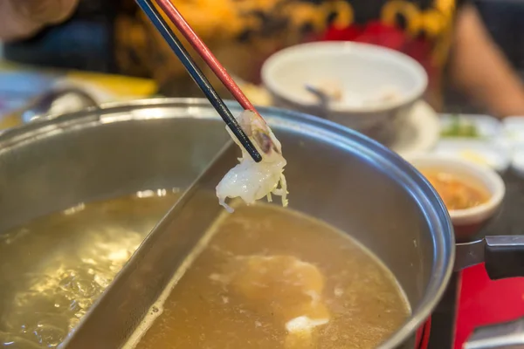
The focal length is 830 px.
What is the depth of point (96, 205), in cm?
66.4
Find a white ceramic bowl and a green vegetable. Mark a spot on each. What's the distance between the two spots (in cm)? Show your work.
White ceramic bowl: at (349, 78), depth ≈ 83.3 cm
Green vegetable: at (460, 128), depth ≈ 79.8 cm
Offset across the image ≈ 11.5 cm
Depth offset = 83.3 − 79.8 = 3.5 cm
Distance = √(offset across the image² + depth offset²) = √(11.5² + 3.5²) = 12.0 cm
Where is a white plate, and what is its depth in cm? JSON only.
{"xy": [476, 152], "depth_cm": 76.6}
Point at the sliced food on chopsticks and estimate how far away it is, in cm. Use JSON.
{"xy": [252, 171], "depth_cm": 55.1}
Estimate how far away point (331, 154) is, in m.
0.62
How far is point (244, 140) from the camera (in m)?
0.54
